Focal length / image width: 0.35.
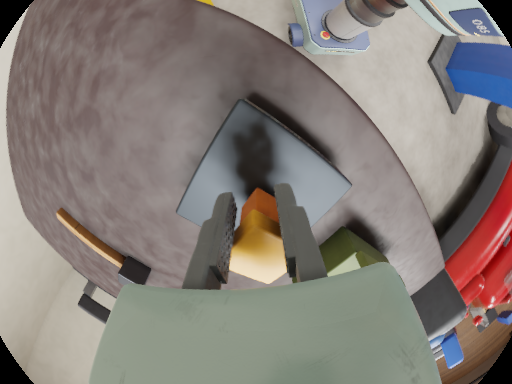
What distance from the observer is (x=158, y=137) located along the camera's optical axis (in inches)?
6.86

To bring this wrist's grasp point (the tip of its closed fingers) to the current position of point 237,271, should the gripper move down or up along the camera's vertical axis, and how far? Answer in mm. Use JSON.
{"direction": "down", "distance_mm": 57}

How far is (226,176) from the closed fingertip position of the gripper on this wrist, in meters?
0.030

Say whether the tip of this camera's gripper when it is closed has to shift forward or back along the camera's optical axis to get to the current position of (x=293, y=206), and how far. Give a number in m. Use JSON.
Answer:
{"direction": "back", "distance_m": 0.045}

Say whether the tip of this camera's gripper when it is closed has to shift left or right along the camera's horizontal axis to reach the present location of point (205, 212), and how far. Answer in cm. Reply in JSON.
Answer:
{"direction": "left", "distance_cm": 4.9}

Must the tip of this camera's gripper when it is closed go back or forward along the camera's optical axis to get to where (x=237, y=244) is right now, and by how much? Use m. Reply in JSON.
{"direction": "back", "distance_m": 0.039}

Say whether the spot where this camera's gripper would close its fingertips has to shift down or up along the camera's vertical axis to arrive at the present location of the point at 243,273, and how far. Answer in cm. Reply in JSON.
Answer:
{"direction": "down", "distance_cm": 5.9}

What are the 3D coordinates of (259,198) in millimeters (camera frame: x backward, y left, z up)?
(-134, -3, -5)

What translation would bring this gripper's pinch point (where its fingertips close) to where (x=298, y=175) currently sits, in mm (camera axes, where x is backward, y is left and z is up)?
(-14, -37, 10)

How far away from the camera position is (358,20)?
33.5cm

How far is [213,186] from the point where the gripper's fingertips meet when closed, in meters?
0.042

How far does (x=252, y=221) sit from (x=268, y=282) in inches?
2.25

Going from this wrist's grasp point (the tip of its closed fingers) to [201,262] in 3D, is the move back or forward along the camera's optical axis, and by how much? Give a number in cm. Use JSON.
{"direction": "back", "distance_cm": 6.7}

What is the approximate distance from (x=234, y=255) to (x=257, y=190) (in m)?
0.060

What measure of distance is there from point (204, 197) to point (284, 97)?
0.124 meters

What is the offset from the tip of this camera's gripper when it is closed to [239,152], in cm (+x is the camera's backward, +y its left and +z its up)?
(-0.4, 1.2, 2.7)

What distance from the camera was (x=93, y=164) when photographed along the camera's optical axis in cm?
18.7

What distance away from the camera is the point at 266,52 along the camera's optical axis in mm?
132

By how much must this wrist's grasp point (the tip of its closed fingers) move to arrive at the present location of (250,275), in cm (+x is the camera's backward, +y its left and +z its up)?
(2.3, 0.3, -6.1)

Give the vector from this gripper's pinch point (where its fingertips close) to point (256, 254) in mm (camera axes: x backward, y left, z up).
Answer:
(35, -1, -41)
